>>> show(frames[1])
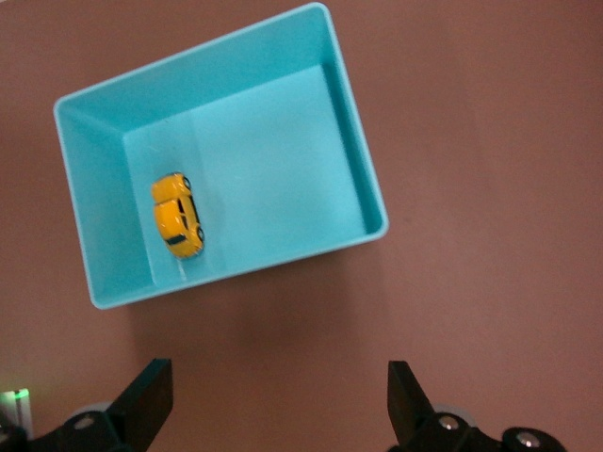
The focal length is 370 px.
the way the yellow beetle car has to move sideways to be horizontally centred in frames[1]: right.
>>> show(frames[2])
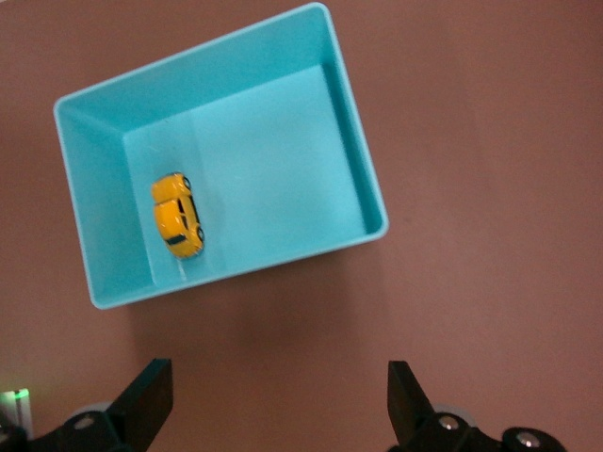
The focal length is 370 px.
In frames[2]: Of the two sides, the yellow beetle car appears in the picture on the left.
